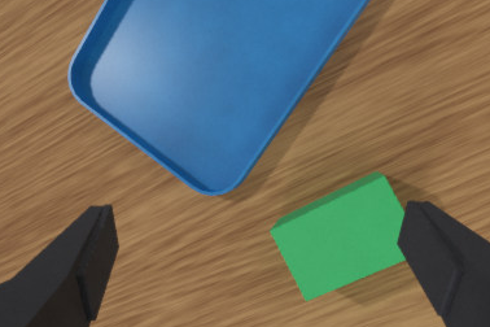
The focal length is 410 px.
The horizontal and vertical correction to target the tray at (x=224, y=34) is 0.7cm left and 0.5cm up.
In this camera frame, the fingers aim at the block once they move down.
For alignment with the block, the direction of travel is right.
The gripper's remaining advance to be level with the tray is 22.2cm.
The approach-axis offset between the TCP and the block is 9.9cm.
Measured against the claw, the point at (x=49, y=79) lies left.
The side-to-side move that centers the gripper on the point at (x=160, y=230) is 5.9cm left.
